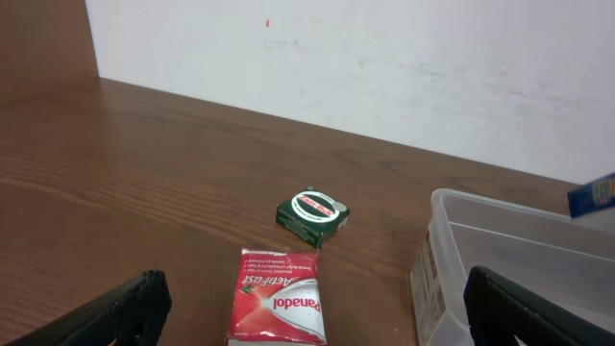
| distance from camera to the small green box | 34 cm |
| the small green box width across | 6 cm |
